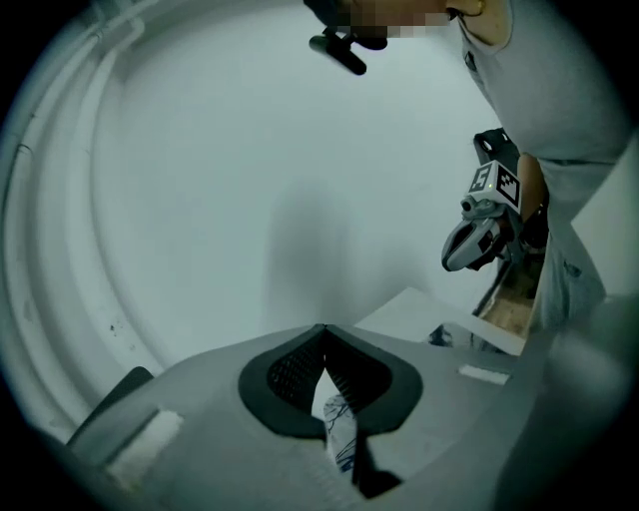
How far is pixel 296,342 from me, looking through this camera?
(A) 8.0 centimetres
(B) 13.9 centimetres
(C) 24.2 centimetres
(A)
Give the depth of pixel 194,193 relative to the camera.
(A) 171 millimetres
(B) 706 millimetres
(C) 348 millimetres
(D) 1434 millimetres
(C)
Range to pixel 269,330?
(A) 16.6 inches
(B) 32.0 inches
(A)
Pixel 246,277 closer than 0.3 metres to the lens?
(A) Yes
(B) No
(B)
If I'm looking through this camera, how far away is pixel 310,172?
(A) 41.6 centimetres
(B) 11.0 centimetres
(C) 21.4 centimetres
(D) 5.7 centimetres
(A)
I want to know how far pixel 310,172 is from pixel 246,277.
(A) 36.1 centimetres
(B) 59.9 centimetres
(A)
